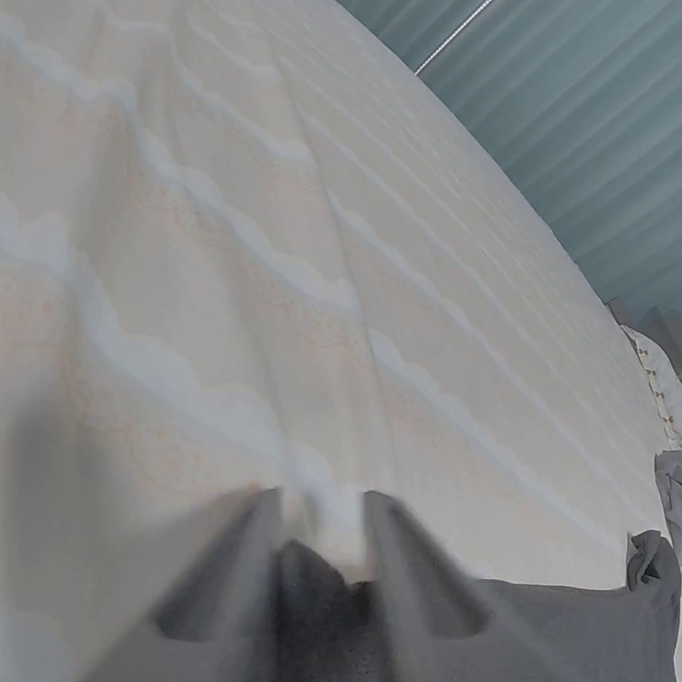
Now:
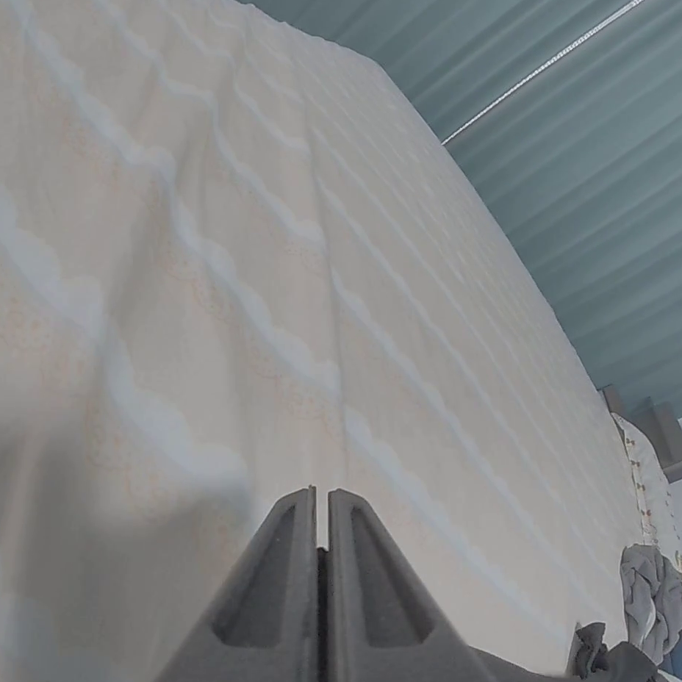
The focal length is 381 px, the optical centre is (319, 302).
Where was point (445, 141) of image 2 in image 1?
[417, 71]
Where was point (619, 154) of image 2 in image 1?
[596, 64]
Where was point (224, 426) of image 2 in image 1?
[235, 364]
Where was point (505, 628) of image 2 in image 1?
[566, 548]
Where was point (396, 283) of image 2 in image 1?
[395, 202]
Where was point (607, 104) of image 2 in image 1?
[577, 14]
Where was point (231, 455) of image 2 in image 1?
[249, 395]
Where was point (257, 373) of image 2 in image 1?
[264, 302]
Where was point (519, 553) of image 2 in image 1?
[564, 468]
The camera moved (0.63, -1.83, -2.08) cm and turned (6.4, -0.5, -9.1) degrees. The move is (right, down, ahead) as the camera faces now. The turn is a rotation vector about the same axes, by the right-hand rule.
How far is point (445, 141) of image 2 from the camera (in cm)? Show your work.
Same point in image 1: (417, 71)
Lens distortion: too large to triangulate
Estimated depth ~ 130.6 cm
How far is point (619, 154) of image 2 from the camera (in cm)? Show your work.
Same point in image 1: (596, 64)
Lens distortion: too large to triangulate
Estimated depth ~ 110.6 cm
